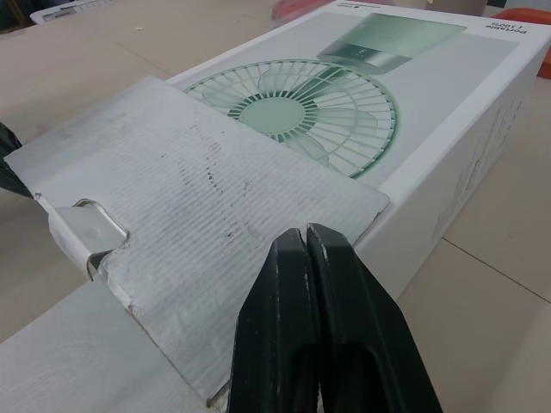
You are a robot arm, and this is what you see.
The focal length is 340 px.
1. How much farther off is the point at (x=84, y=172) than the point at (x=148, y=296)?
(A) 0.9 centimetres
(B) 0.4 centimetres
(C) 4.2 centimetres
(D) 2.0 centimetres
C
2. For this image, determine the depth of the point at (x=411, y=152).
(A) 13.2 centimetres
(B) 18.8 centimetres
A
3. Distance of the point at (x=497, y=155) from the lens?
(A) 39.4 centimetres
(B) 21.6 centimetres
B
4. Would you say the point at (x=400, y=37) or the point at (x=335, y=315) is farther from the camera?
(A) the point at (x=335, y=315)
(B) the point at (x=400, y=37)
B
5. Camera-to-point at (x=467, y=67) range?
(A) 17.0 centimetres
(B) 41.4 centimetres
(C) 10.9 centimetres
(D) 26.5 centimetres
A
6. how far apart the point at (x=84, y=172) and the point at (x=411, y=152)
(A) 7.7 centimetres
(B) 13.3 centimetres
B
